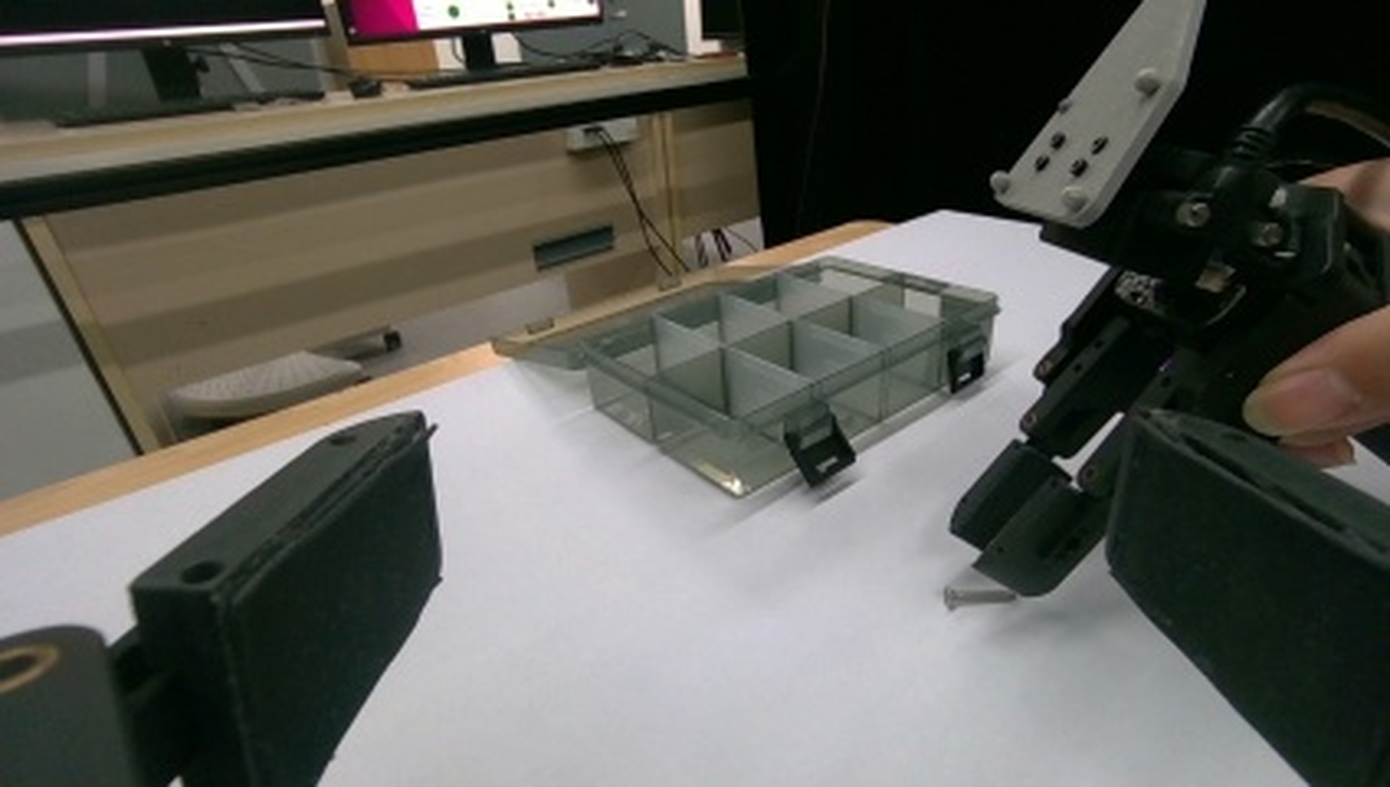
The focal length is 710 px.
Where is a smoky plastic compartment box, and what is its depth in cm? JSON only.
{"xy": [758, 368], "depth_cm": 34.1}
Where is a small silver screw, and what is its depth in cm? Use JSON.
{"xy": [958, 598], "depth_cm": 24.5}
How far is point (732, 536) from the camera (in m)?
0.290
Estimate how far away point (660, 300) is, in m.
0.553
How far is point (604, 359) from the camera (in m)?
0.365
